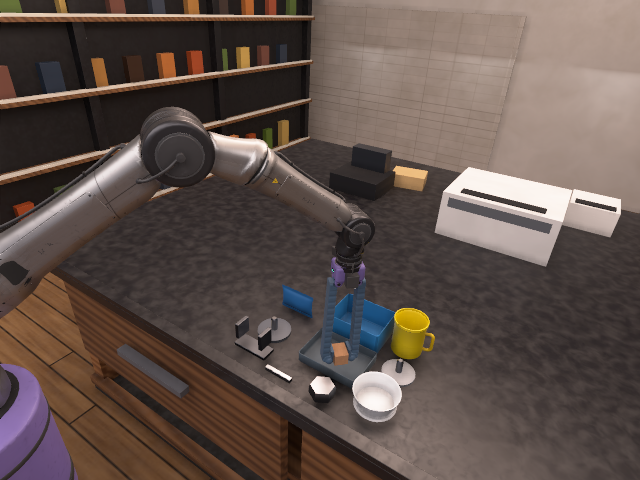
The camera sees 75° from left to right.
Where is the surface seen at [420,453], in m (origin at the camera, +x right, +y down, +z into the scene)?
(0.246, 0.523, 1.015)

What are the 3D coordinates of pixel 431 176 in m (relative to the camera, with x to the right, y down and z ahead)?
(0.725, -0.413, 2.691)

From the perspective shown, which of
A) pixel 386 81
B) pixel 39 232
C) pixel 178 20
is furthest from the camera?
pixel 386 81

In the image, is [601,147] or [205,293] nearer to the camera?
[205,293]

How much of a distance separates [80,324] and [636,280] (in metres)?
2.41

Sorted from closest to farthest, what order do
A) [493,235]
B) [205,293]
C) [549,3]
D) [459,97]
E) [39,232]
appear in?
[39,232]
[205,293]
[493,235]
[549,3]
[459,97]

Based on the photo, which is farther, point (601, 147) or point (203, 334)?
point (601, 147)

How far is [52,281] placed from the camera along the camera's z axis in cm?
298.2

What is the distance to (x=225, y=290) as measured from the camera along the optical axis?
1.54 metres

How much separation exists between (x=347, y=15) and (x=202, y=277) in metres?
4.83

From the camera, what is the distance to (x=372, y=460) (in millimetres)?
984

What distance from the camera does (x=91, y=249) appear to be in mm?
1748

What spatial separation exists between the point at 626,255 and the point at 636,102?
3175 millimetres

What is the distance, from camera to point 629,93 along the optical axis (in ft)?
13.56

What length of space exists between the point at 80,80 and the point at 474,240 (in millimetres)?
2909

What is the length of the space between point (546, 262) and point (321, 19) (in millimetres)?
4898

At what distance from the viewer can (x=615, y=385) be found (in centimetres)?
123.0

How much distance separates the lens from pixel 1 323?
2.59 meters

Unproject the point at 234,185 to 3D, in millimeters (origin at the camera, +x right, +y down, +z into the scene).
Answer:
(-499, -318, 2415)

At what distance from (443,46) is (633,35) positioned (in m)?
1.81

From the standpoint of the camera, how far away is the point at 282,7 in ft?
14.90

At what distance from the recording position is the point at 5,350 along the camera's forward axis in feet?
7.86

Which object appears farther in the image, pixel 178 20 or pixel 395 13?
pixel 395 13
